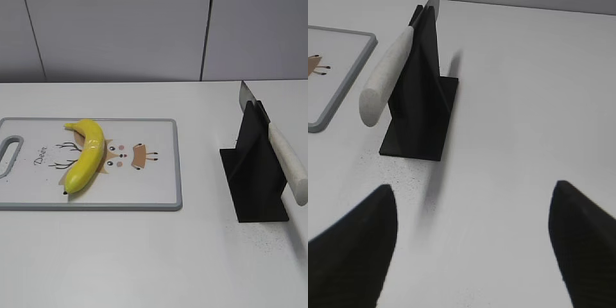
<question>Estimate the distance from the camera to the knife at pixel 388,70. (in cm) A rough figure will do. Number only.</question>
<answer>28</answer>
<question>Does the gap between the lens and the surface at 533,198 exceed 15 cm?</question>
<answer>Yes</answer>
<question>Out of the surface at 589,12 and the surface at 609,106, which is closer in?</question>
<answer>surface at 609,106</answer>
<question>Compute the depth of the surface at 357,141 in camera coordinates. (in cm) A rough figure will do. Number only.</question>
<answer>42</answer>
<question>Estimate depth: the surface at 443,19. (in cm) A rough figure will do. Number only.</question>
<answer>59</answer>
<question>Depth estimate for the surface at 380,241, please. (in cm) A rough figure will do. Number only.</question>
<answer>10</answer>
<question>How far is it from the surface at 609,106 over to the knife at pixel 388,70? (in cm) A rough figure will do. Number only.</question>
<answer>33</answer>
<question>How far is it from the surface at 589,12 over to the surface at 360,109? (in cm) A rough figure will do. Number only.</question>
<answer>54</answer>
